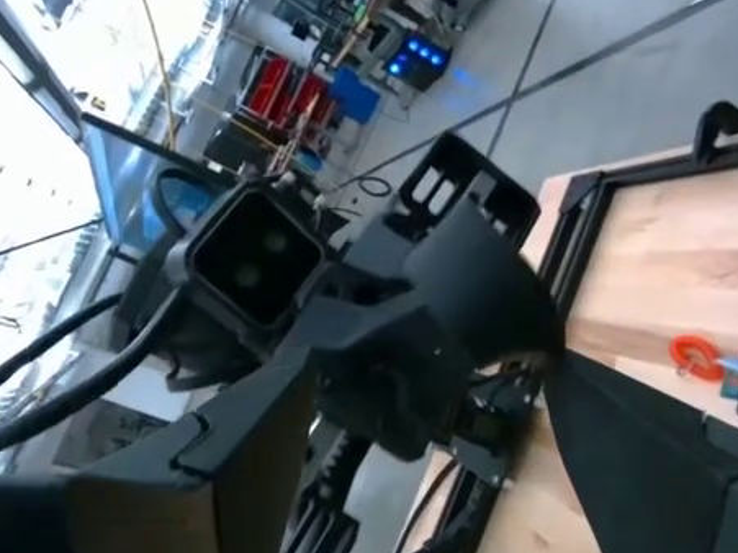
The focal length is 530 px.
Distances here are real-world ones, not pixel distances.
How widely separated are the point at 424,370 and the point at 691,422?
0.091m

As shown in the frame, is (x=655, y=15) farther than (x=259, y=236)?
Yes

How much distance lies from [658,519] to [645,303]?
1.922 feet

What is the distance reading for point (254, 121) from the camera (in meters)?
4.970

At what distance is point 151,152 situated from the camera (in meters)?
0.818

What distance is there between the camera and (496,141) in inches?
127.54

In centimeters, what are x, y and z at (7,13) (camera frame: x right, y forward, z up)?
(-149.3, 220.7, 108.5)

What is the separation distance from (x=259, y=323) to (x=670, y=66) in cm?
239.3

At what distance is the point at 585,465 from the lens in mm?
87

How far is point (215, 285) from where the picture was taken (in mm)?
206

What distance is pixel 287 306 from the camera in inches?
8.58

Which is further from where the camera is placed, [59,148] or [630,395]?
[59,148]

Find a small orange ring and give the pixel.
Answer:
(697,355)

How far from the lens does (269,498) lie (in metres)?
0.078

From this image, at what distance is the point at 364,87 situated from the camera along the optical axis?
5353mm

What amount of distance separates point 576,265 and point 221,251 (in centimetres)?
60.0

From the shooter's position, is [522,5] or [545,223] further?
[522,5]

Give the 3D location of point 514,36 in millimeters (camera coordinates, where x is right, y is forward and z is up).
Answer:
(1026, 3706, 1688)
